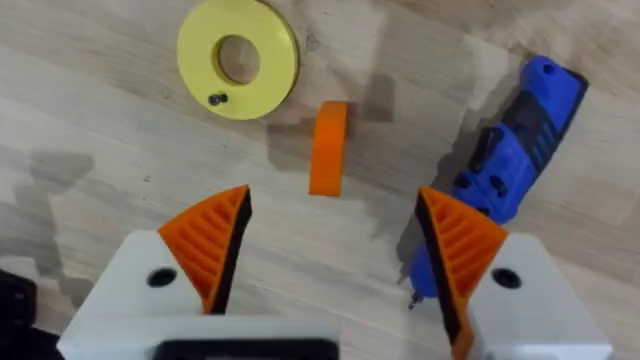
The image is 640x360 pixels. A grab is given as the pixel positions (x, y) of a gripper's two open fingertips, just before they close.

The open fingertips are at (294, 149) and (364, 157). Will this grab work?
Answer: Yes

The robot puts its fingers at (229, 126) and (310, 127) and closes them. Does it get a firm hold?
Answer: No

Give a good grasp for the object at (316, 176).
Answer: [[299, 147], [360, 150]]

